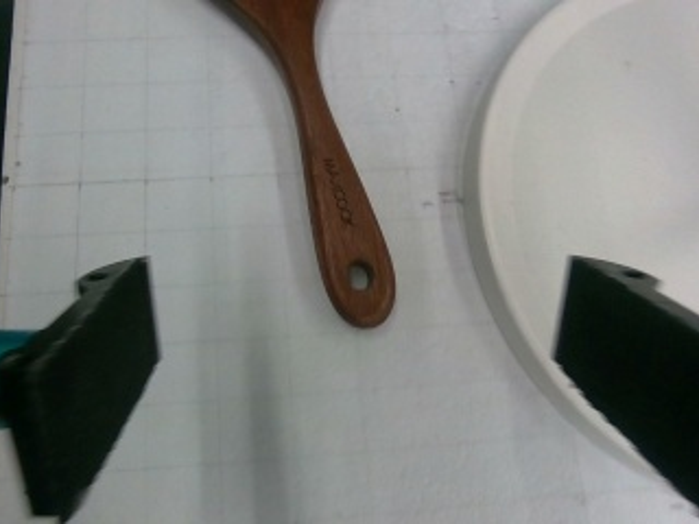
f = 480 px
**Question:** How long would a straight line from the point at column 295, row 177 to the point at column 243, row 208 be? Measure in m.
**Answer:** The estimated distance from the point at column 243, row 208 to the point at column 295, row 177 is 0.022 metres.

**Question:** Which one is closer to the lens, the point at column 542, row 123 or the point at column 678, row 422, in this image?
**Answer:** Checking the point at column 542, row 123 against the point at column 678, row 422, the one with less depth is the point at column 678, row 422.

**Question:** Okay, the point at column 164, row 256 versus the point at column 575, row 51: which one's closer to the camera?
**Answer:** Depth-wise, of the point at column 164, row 256 and the point at column 575, row 51, the nearer is the point at column 164, row 256.

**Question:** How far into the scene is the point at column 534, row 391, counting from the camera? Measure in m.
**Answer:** The camera is separated from the point at column 534, row 391 by 0.167 metres.

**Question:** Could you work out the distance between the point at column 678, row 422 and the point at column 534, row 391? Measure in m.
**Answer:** The straight-line distance between the point at column 678, row 422 and the point at column 534, row 391 is 0.095 metres.

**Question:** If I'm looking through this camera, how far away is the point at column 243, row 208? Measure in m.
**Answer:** The scene depth at the point at column 243, row 208 is 0.167 metres.

